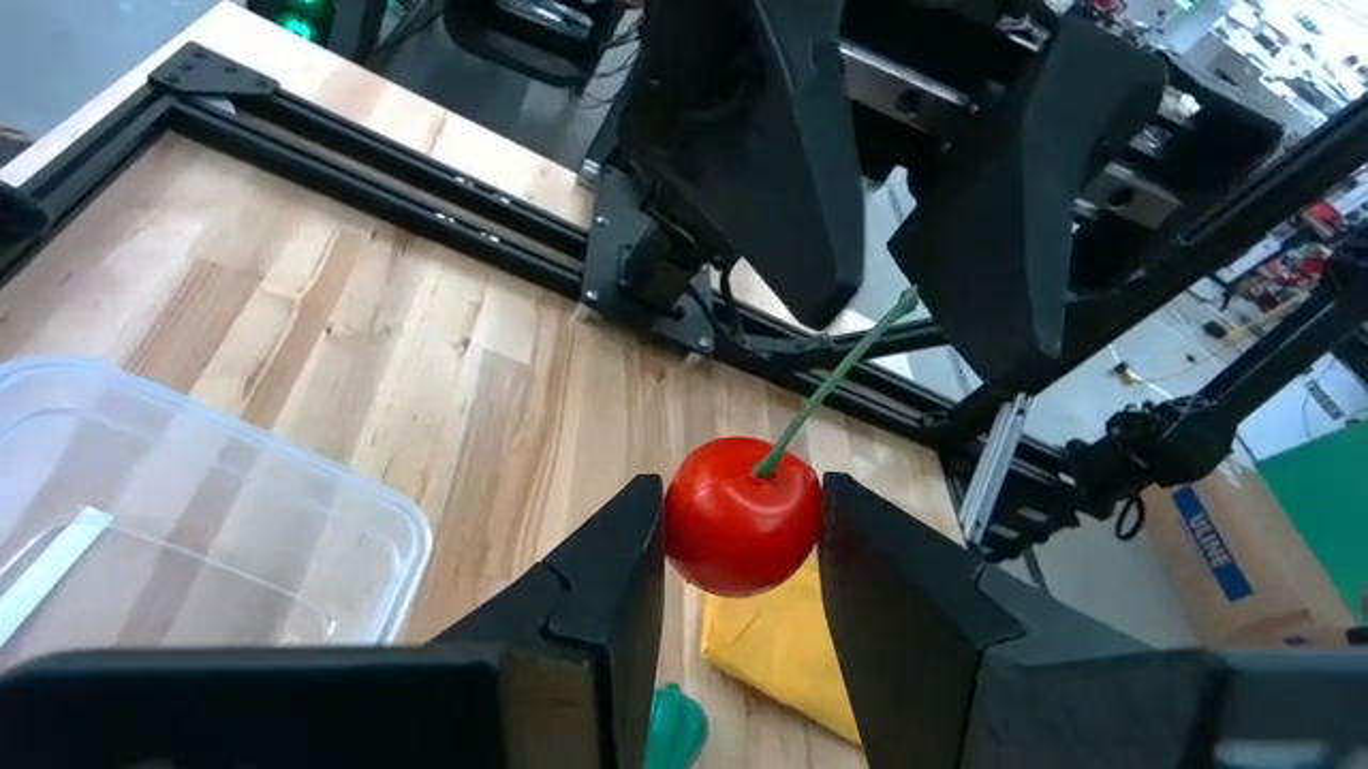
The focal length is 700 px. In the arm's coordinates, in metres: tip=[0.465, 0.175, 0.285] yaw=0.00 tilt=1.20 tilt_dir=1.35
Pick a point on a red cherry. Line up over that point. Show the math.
Red cherry: at (742, 520)
Spot straight below the gripper: (752, 510)
Error right in the picture ≈ -0.008 m
Error up in the picture ≈ -0.009 m
Picture right, in the arm's axes = (cos(yaw), sin(yaw)) = (cos(0.00), sin(0.00)) = (1.000, 0.000)
Picture up, in the arm's axes = (-sin(yaw), cos(yaw)) = (0.000, 1.000)
Move = error right × picture right + error up × picture up = -0.008 × (1.000, 0.000) + (-0.009) × (0.000, 1.000) = (-0.008, -0.009) m
New position = tip + move = (0.465, 0.175) + (-0.008, -0.009) = (0.457, 0.166) m
Distance to move = √((-0.008)² + (-0.009)²) = 0.012 m
Lined up before the move (within 0.02 m)? 0.012 < 0.02, so yes
